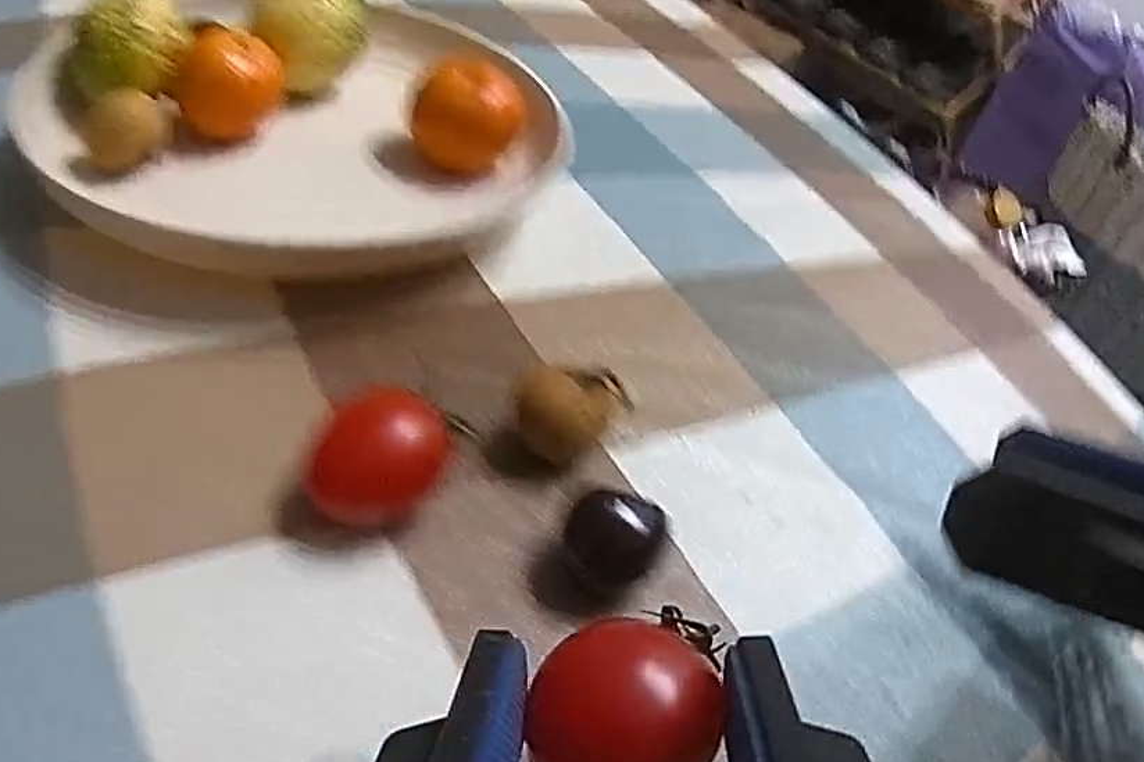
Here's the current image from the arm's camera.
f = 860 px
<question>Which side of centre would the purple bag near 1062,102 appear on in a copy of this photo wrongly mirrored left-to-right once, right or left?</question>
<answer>left</answer>
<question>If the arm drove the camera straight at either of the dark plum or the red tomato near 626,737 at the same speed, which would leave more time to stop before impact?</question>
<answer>the dark plum</answer>
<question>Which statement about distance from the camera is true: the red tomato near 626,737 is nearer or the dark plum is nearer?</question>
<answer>the red tomato is nearer</answer>
